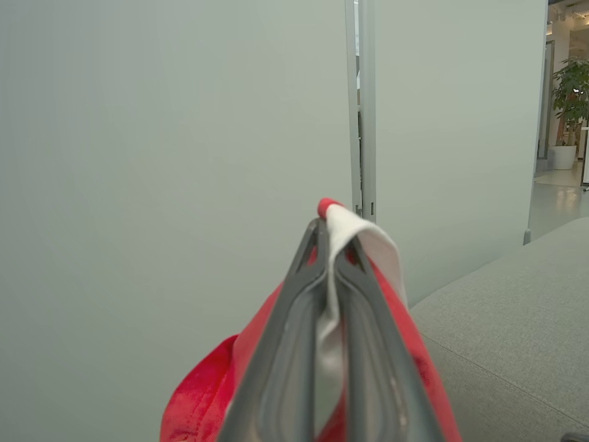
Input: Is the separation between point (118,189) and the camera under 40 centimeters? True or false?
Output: false
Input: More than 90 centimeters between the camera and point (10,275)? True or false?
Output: false
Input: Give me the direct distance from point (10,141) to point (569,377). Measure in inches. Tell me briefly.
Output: Measured point to point, point (10,141) and point (569,377) are 35.5 inches apart.
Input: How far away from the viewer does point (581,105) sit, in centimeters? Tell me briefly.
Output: From where the picture was taken, point (581,105) is about 355.7 centimeters away.
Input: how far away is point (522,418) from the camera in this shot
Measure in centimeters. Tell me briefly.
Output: Point (522,418) lies at roughly 36.2 centimeters from the camera.
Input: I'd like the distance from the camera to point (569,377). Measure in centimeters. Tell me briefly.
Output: Seen from the camera, point (569,377) lies at a depth of 35.9 centimeters.
